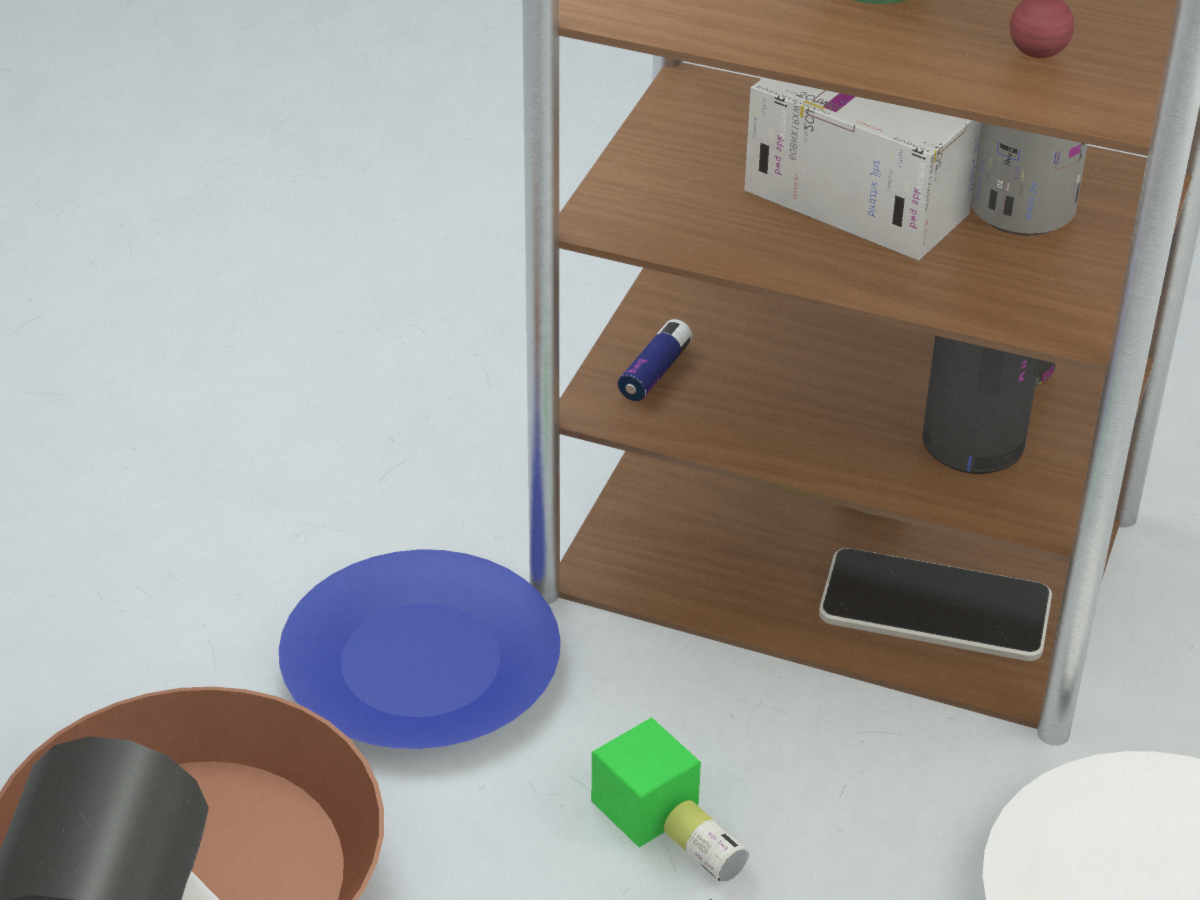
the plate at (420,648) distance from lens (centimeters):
156
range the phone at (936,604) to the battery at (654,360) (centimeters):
26
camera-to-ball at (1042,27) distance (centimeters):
127
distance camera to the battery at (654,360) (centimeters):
153
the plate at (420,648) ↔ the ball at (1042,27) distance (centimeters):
59
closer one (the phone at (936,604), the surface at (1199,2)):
surface at (1199,2)
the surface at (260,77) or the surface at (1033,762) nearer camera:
surface at (1033,762)
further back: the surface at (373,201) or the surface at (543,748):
surface at (373,201)
